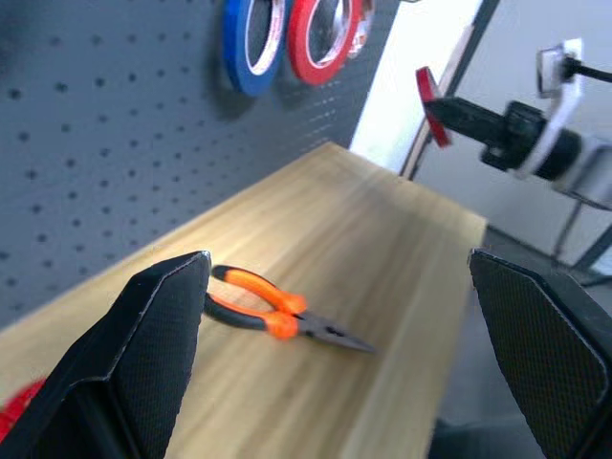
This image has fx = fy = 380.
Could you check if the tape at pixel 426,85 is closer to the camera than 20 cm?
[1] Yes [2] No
[2] No
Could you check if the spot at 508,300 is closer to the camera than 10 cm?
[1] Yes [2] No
[1] Yes
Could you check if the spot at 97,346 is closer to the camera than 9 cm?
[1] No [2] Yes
[2] Yes
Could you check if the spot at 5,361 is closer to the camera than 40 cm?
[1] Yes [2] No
[1] Yes
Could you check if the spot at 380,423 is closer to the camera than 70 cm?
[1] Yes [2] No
[1] Yes
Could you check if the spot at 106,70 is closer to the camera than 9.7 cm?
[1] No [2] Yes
[1] No
